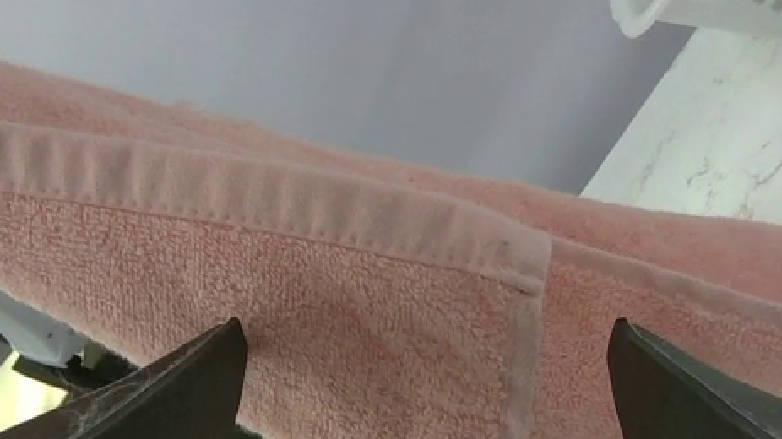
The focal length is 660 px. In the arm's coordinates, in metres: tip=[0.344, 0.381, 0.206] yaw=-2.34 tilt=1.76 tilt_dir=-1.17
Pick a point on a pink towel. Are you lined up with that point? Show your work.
Pink towel: pixel (428, 311)
Spot straight below the gripper: (425, 336)
Offset right in the picture: about 0.005 m
Offset up in the picture: about 0.002 m
Picture right, in the arm's axes = (cos(yaw), sin(yaw)) = (cos(-2.34), sin(-2.34)) = (-0.696, -0.718)
Picture up, in the arm's axes = (-sin(yaw), cos(yaw)) = (0.718, -0.696)
Move = offset right * picture right + offset up * picture up = 0.005 * (-0.696, -0.718) + 0.002 * (0.718, -0.696) = (-0.002, -0.005) m
Target = tip + move = (0.344, 0.381) + (-0.002, -0.005) = (0.342, 0.376) m
Length of the move = sqrt((-0.002)^2 + (-0.005)^2) = 0.005 m
Lined up (within 0.02 m)? 0.005 < 0.02, so yes
